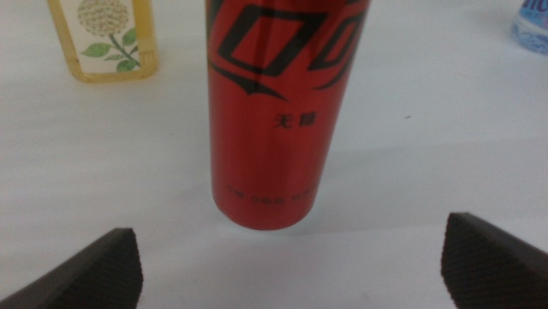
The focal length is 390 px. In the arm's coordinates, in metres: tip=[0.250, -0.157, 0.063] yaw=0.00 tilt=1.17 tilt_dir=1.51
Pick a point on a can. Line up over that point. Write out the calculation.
Can: pixel (278, 112)
Where the gripper would land: below the picture
Gap right in the picture ≈ -0.004 m
Gap up in the picture ≈ 0.046 m
Picture right, in the arm's axes = (cos(yaw), sin(yaw)) = (cos(0.00), sin(0.00)) = (1.000, 0.000)
Picture up, in the arm's axes = (-sin(yaw), cos(yaw)) = (0.000, 1.000)
Move = gap right × picture right + gap up × picture up = -0.004 × (1.000, 0.000) + 0.046 × (0.000, 1.000) = (-0.004, 0.046) m
Goal = tip + move = (0.250, -0.157) + (-0.004, 0.046) = (0.246, -0.111) m
Distance to move = √((-0.004)² + 0.046²) = 0.046 m
Lined up before the move (within 0.02 m)? 0.046 ≥ 0.02, so no
